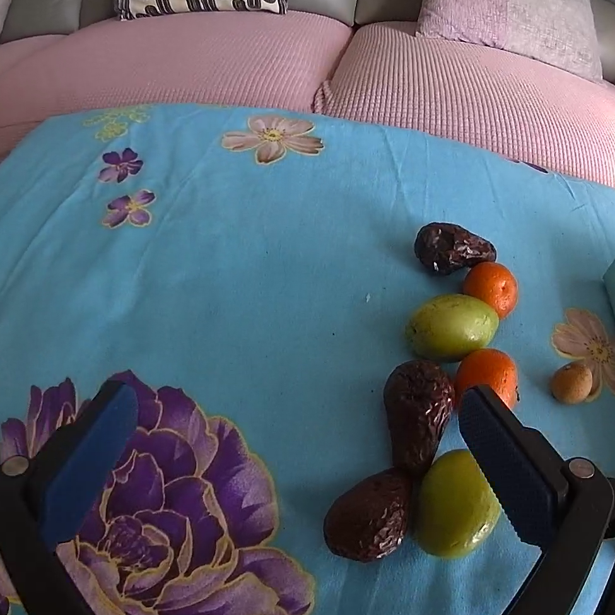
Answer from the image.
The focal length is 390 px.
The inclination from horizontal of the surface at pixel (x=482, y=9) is 59 deg.
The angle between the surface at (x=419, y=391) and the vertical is 69 deg.
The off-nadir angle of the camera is 34 deg.
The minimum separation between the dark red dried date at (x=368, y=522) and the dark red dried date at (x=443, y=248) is 12.6 cm.
